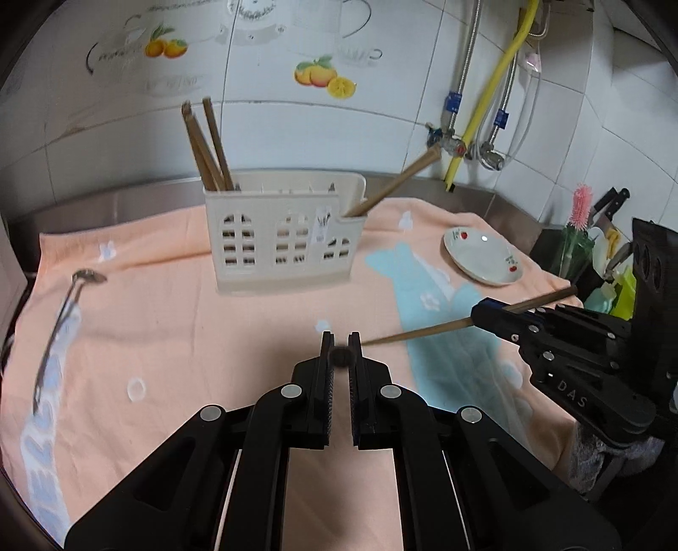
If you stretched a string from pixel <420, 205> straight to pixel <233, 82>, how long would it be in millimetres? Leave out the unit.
409
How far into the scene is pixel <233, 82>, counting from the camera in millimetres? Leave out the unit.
268
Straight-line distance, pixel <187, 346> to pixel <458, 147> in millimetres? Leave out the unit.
508
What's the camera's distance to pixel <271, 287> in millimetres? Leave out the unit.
334
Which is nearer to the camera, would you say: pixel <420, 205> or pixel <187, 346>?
pixel <187, 346>
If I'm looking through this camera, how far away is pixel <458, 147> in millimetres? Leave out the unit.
391
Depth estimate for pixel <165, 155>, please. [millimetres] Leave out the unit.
294
